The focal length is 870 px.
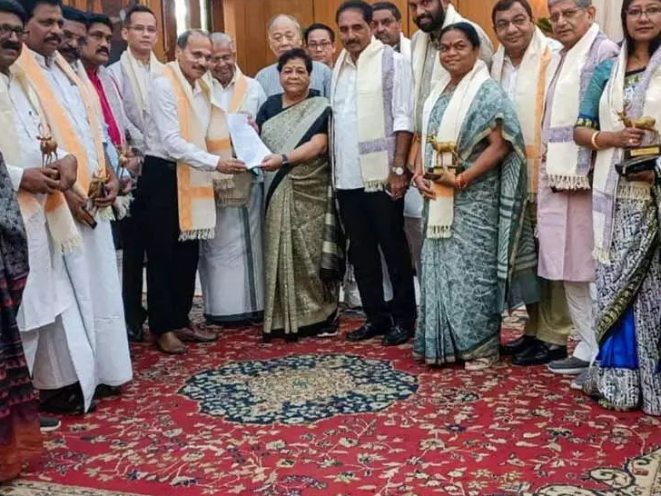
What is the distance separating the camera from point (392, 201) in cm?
481

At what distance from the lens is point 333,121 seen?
16.1 ft

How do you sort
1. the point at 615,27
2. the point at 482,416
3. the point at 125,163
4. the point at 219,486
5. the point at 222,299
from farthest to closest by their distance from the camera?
the point at 615,27, the point at 222,299, the point at 125,163, the point at 482,416, the point at 219,486

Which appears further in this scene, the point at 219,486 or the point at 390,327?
the point at 390,327

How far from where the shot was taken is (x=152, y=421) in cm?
372

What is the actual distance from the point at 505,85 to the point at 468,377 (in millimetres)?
1504

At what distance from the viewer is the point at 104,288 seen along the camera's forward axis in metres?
3.98

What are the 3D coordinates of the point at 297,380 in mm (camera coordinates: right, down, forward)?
(-158, 632, 4198)

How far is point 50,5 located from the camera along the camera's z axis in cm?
372

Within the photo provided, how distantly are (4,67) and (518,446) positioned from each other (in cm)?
246

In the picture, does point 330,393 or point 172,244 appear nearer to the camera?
point 330,393

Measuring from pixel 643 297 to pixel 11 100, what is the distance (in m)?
2.61

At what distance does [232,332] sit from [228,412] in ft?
4.88

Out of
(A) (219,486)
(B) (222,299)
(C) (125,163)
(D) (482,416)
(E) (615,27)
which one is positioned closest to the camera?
(A) (219,486)

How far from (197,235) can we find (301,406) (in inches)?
55.3

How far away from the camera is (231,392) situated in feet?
13.3

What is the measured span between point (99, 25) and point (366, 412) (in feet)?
7.93

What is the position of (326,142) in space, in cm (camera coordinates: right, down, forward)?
(-2, -60, 494)

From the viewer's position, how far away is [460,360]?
14.3 ft

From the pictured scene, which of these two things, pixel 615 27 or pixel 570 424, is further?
pixel 615 27

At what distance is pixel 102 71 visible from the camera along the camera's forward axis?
15.4ft

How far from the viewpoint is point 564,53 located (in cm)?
411

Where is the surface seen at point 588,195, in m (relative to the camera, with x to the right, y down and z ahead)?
(1.17, -0.24, 3.95)
